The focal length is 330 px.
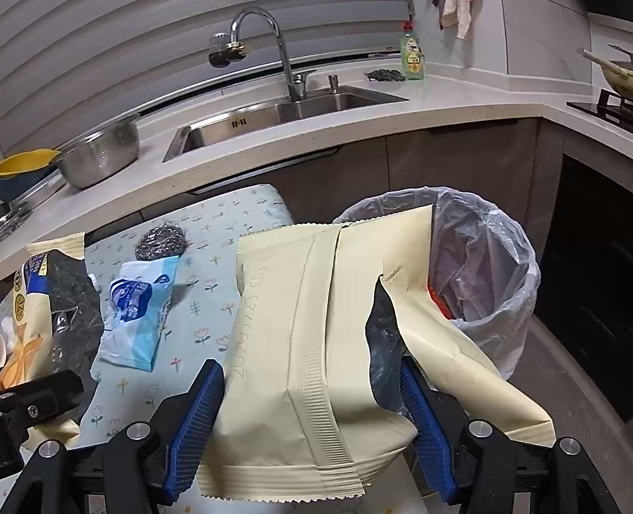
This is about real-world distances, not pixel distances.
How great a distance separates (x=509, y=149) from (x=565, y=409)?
2.713ft

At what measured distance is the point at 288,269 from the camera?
0.131m

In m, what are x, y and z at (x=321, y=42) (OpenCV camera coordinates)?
(0.020, -0.784, 1.017)

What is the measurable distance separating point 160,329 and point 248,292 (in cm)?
23.5

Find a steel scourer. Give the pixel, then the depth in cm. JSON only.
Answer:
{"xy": [159, 240], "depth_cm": 41.0}

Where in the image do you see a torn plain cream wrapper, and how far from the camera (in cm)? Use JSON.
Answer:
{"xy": [308, 309], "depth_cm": 11.3}

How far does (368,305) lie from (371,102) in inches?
33.24

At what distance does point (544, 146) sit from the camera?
0.738 metres

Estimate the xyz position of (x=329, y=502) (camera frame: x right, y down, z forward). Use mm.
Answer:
(9, 150, 161)

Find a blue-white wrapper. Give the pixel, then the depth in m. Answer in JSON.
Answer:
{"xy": [138, 314], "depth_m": 0.289}

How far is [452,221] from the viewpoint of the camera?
1.444 ft

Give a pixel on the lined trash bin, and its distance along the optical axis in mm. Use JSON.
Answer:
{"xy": [515, 267], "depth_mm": 347}

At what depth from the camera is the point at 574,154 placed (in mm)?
644

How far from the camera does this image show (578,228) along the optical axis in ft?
2.344

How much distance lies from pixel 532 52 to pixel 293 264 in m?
1.129

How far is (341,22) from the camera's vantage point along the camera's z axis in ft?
3.238

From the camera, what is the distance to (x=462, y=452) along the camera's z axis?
0.213ft

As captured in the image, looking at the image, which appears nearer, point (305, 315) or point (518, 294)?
point (305, 315)

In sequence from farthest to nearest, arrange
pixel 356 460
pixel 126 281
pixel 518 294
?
pixel 126 281
pixel 518 294
pixel 356 460

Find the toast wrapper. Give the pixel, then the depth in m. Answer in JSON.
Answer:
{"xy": [37, 298], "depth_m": 0.113}

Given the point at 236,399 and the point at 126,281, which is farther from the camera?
the point at 126,281

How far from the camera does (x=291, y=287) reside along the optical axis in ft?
0.406
